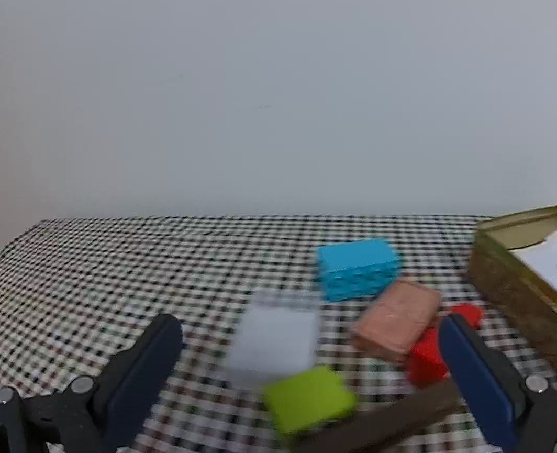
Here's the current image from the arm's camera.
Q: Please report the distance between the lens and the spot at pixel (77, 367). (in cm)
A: About 20.1 centimetres
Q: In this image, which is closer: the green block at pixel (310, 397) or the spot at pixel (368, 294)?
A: The green block at pixel (310, 397)
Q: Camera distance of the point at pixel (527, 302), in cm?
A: About 17.8 centimetres
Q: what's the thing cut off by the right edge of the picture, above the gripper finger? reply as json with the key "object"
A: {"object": "open brownish-gold box"}
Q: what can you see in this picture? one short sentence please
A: there are blue, pink, red and green blocks, a pale translucent box, a dark stick-like thing, part of an open box and two gripper fingers on a checked surface.
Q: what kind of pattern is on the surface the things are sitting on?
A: a dark and white check
